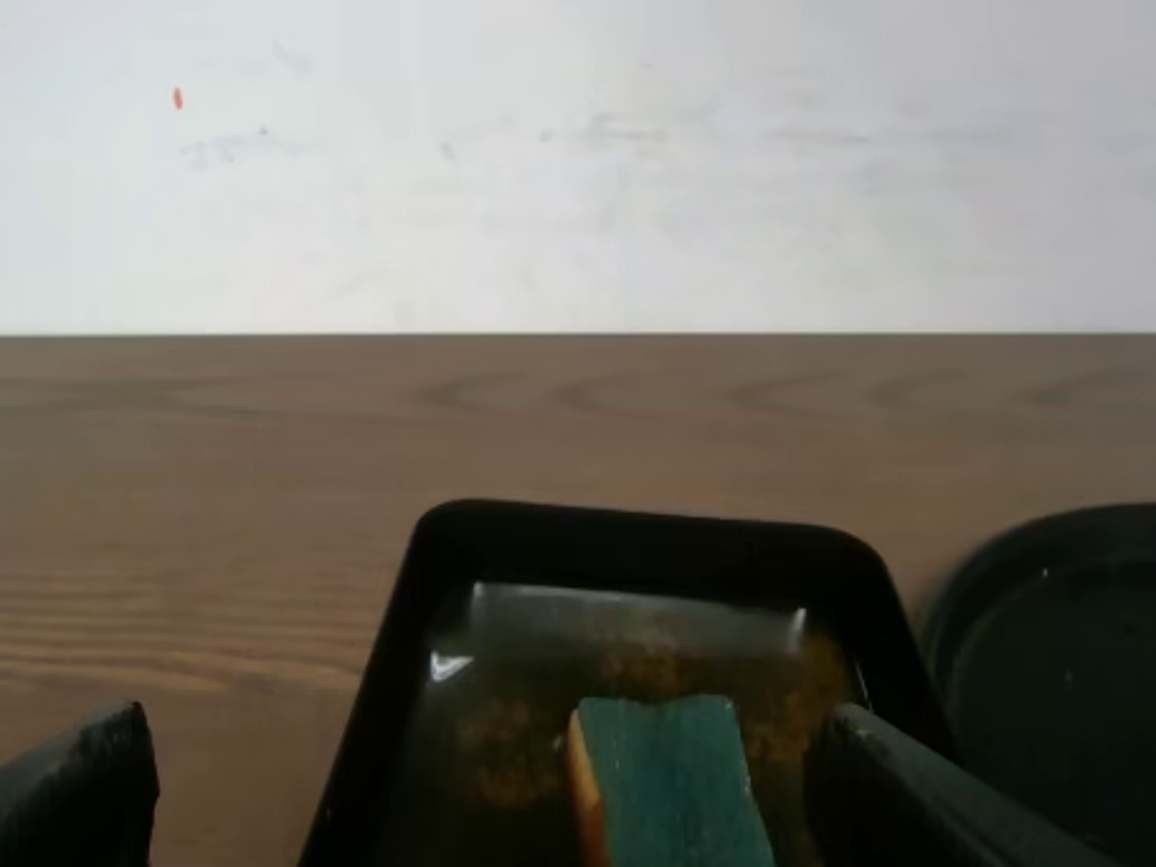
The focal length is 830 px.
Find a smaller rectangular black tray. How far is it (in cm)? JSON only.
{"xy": [642, 538], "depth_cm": 34.5}
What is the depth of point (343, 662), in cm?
33.1
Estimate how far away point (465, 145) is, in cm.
52.7
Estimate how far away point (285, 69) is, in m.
0.502
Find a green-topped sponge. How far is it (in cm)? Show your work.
Pixel: (683, 799)
Edges: (600, 828), (750, 790)
Size in pixels = √((750 − 600)² + (828 − 790)²) = 155 px
Actual size ≈ 4.6 cm
Distance = focal length × actual size / size in pixels = 830 × 4.6 / 155 = 24.6 cm
